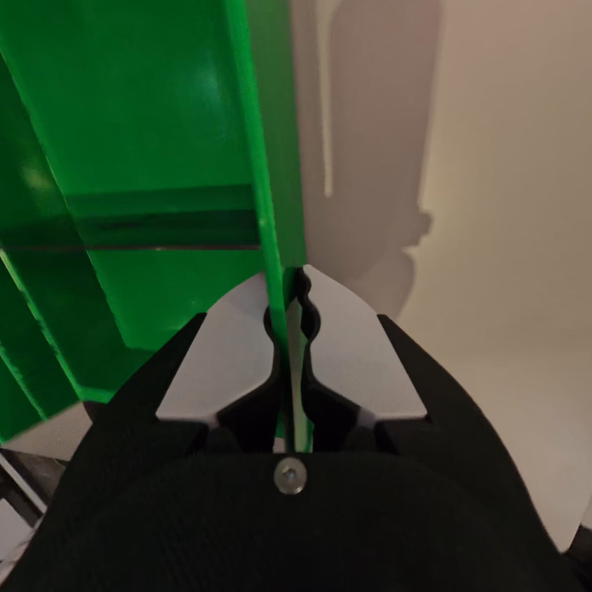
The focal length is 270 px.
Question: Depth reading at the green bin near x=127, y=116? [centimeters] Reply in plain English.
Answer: Estimated at 15.5 centimetres.

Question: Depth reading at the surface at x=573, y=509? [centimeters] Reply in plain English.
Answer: Estimated at 23.0 centimetres.

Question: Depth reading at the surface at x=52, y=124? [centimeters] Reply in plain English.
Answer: Estimated at 16.7 centimetres.

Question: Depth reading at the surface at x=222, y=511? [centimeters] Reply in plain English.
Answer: Estimated at 4.7 centimetres.

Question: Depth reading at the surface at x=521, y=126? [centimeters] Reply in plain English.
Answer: Estimated at 12.6 centimetres.

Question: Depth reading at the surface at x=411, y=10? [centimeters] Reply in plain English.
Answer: Estimated at 11.6 centimetres.

